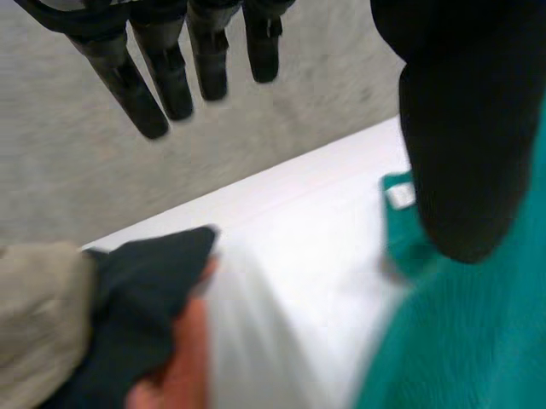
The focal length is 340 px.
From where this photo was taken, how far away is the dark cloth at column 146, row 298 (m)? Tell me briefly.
Roughly 0.304m from the viewpoint.

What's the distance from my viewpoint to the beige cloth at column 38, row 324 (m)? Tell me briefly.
0.216m from the camera.

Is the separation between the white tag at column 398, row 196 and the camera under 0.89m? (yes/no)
Yes.

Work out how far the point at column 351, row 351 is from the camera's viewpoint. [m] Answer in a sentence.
I'd say 0.278m.

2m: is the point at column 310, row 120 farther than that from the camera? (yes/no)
No.

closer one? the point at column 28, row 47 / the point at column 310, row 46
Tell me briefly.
The point at column 28, row 47, I think.

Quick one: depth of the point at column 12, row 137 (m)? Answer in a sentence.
The point at column 12, row 137 sits about 0.535m away.

